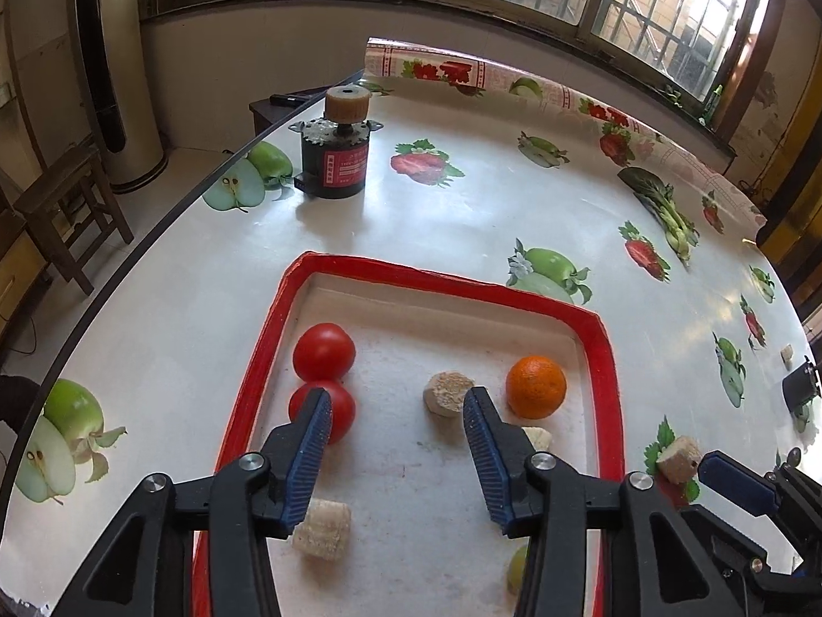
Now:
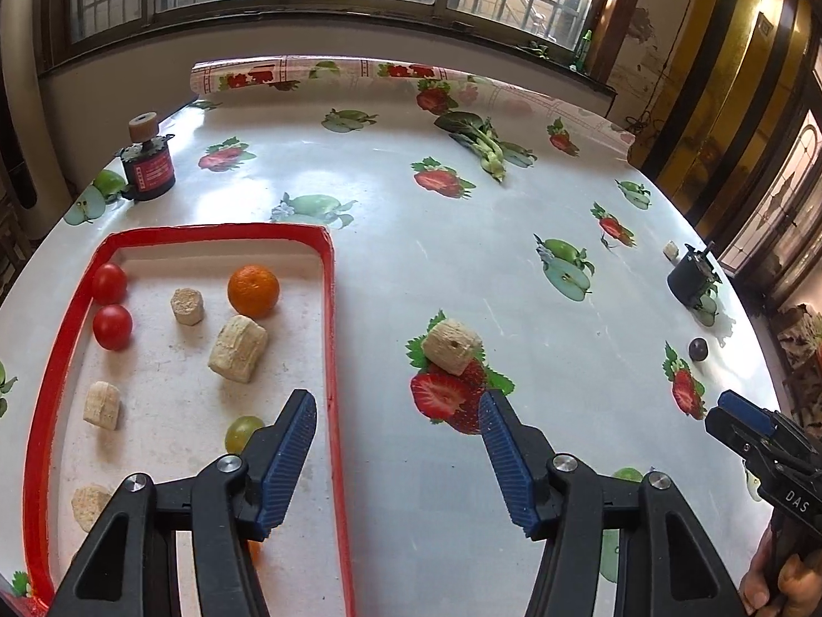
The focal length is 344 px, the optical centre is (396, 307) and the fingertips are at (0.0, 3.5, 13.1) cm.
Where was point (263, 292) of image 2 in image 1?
[558, 397]
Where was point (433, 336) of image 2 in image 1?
[680, 454]
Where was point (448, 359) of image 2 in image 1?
[683, 475]
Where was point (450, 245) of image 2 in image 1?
[665, 340]
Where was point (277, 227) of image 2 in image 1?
[547, 303]
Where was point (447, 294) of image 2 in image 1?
[668, 398]
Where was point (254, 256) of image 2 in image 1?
[510, 327]
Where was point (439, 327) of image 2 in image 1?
[686, 446]
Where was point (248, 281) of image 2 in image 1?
[546, 383]
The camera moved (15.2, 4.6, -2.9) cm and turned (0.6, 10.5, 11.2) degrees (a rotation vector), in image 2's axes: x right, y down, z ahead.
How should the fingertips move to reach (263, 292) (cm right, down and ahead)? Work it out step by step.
Same point in image 1: (558, 397)
Lens distortion: too large to triangulate
Estimated depth ≈ 21.2 cm
Right of the camera ≈ -8.6 cm
Down from the camera ≈ -1.0 cm
From the fingertips = (right, down, depth) − fingertips = (-8.6, -1.0, 21.2) − (0.0, 3.5, 13.1) = (-8.6, -4.5, 8.1) cm
Between the fingers? no
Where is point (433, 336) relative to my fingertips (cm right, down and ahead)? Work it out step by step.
Same point in image 1: (680, 454)
Lens distortion: too large to triangulate
Estimated depth ≈ 21.5 cm
Right of the camera = (x − centre x) × depth / focal length = (433 − 396) × 21.5 / 344 = 2.3 cm
Down from the camera = (y − centre y) × depth / focal length = (336 − 307) × 21.5 / 344 = 1.8 cm
From the fingertips = (right, down, depth) − fingertips = (2.3, 1.8, 21.5) − (0.0, 3.5, 13.1) = (2.3, -1.7, 8.4) cm
Between the fingers? no
